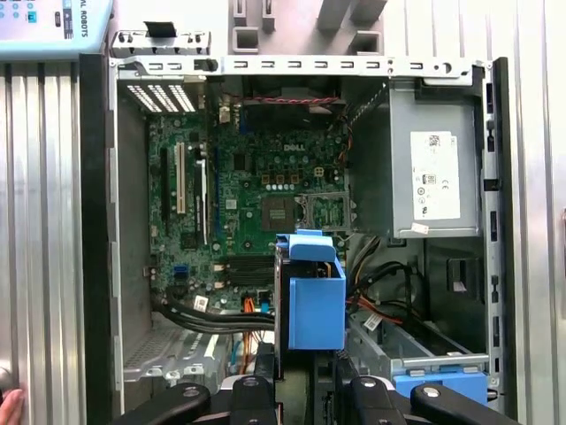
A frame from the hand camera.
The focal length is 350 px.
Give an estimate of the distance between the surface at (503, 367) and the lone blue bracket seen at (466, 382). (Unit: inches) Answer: 1.5 inches.
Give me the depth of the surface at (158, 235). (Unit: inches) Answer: 16.9 inches.
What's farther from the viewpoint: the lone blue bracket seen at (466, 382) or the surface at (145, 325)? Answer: The surface at (145, 325).
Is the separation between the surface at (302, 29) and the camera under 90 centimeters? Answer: Yep.
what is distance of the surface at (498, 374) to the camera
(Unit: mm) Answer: 303 millimeters.
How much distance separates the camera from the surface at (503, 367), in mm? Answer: 302 millimeters.
